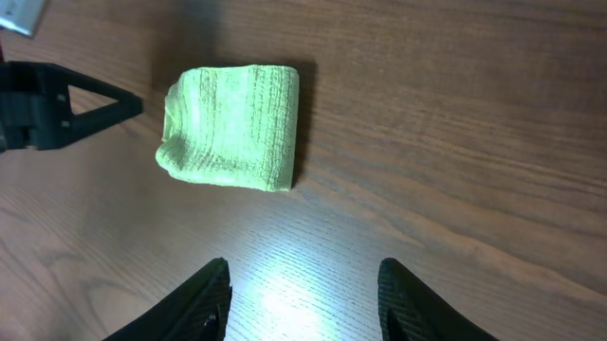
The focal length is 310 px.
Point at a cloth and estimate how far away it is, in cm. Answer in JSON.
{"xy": [230, 104], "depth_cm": 29.6}
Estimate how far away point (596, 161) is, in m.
0.216
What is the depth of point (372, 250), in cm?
27.0
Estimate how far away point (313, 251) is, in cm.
29.0
